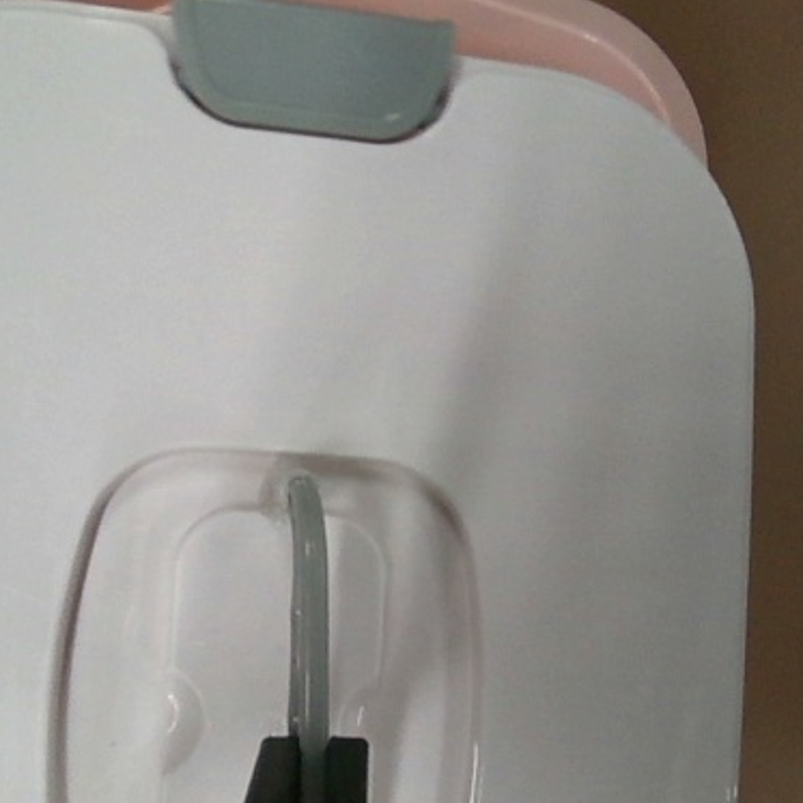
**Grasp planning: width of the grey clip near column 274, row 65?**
2.8 cm

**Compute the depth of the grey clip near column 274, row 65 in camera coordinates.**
18.9 cm

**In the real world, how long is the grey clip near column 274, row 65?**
6.1 cm

